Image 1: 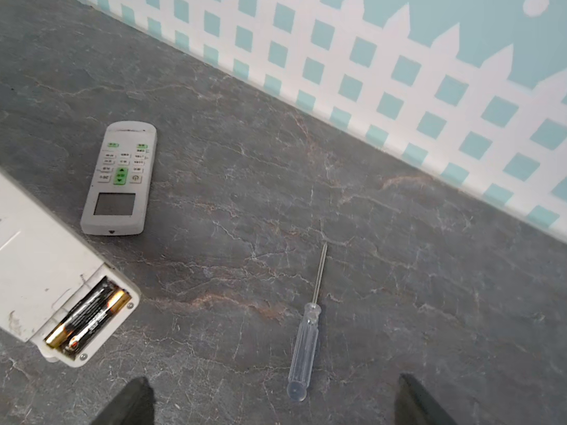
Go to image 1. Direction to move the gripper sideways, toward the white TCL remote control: left.
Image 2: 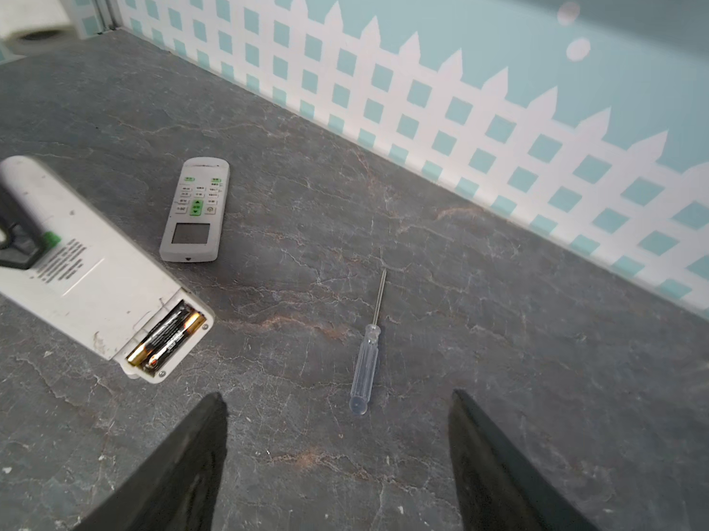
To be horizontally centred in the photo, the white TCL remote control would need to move right.
